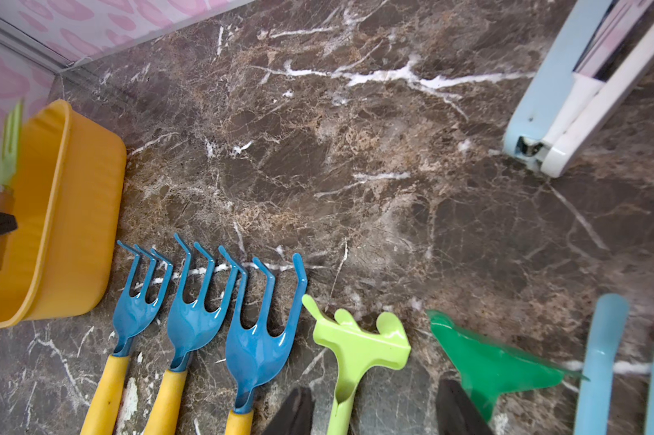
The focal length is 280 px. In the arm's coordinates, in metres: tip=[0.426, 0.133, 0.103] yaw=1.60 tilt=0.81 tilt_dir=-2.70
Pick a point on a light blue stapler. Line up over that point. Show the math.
Light blue stapler: at (571, 106)
Spot straight below the gripper: (430, 370)
Error right in the image ≈ 0.087 m
Error up in the image ≈ 0.130 m
Image right, in the arm's axes = (cos(yaw), sin(yaw)) = (cos(1.60), sin(1.60)) = (-0.029, 1.000)
Image up, in the arm's axes = (-sin(yaw), cos(yaw)) = (-1.000, -0.029)
Move = error right * image right + error up * image up = 0.087 * (-0.029, 1.000) + 0.130 * (-1.000, -0.029) = (-0.133, 0.083) m
Target = tip + move = (0.426, 0.133) + (-0.133, 0.083) = (0.293, 0.216) m
Distance to move = sqrt((-0.133)^2 + 0.083^2) = 0.157 m
Lined up to begin with (within 0.02 m)? 0.157 >= 0.02, so no
